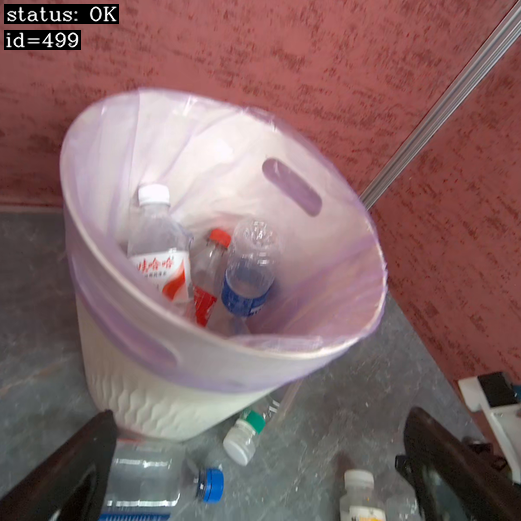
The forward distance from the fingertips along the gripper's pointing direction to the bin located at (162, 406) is 10.4 cm.
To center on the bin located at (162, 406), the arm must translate left.
